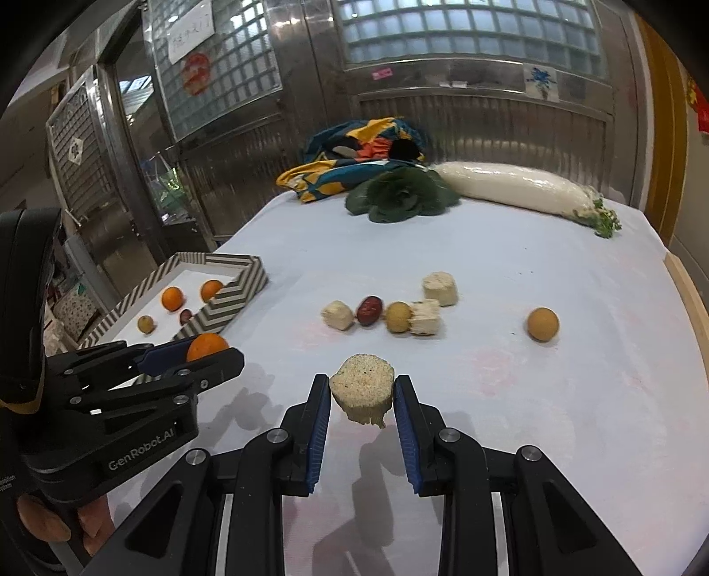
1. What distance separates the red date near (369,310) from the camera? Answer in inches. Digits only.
9.1
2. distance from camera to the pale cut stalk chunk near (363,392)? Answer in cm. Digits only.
10.8
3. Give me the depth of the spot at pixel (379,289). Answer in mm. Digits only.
270
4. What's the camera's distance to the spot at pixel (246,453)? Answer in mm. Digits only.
69
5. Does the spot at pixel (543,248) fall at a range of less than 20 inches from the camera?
yes
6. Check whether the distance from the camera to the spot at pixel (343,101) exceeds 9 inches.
yes
